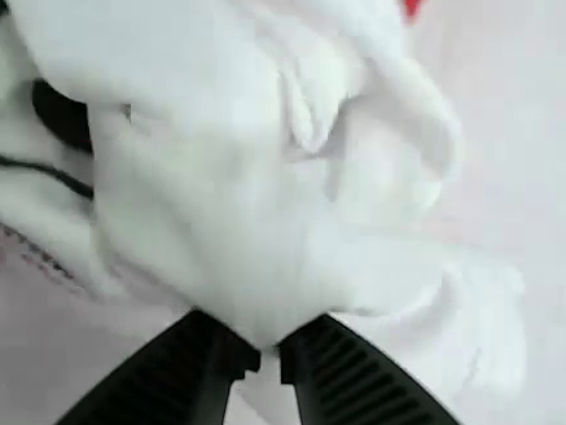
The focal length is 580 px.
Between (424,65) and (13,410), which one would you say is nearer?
(424,65)

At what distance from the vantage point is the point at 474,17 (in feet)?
0.597

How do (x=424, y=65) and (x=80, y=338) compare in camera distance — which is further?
(x=80, y=338)

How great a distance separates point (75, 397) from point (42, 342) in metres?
0.027

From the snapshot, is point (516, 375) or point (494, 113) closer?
point (494, 113)

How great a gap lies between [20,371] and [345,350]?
0.167 metres

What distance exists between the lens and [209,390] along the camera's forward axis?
11.5cm

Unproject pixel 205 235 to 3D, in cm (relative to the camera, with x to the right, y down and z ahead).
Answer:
(-1.8, 0.5, 13.8)

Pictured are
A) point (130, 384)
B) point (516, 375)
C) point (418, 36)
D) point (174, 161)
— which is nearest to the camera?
point (130, 384)

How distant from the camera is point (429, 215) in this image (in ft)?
0.668

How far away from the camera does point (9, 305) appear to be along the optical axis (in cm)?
22.7

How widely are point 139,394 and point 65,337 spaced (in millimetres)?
135

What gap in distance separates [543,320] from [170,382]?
0.154 meters

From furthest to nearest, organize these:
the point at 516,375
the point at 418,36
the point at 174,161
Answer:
1. the point at 516,375
2. the point at 418,36
3. the point at 174,161

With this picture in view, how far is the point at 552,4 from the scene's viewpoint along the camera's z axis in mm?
179

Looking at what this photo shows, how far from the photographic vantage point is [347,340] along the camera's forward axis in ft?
0.416

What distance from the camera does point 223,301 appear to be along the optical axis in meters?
0.140

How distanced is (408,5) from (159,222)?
3.45 inches

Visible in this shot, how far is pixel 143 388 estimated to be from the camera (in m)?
0.110

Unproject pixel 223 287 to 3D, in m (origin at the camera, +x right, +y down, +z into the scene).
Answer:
(-0.014, 0.018, 0.140)

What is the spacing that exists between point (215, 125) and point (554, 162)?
4.82 inches

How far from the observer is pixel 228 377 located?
12.8 cm

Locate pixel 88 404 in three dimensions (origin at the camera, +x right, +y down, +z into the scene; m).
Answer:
(-0.035, 0.034, 0.105)
